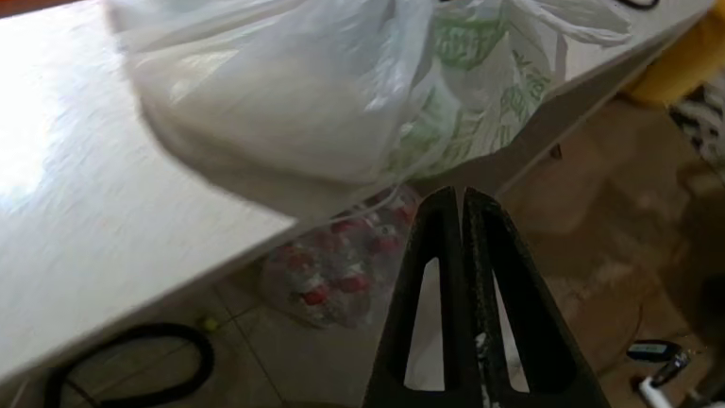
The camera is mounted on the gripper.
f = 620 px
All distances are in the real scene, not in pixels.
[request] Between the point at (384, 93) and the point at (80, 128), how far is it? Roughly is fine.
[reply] 24cm or so.
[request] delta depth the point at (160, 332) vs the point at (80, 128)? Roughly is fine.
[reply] Around 72cm, I think.
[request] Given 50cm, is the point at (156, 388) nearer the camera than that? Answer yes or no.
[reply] No.
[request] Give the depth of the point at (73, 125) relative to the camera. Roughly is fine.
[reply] The camera is 49cm from the point at (73, 125).
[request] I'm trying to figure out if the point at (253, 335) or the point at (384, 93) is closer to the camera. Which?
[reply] It's the point at (384, 93).
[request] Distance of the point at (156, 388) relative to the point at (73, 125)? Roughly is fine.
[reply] About 81cm apart.
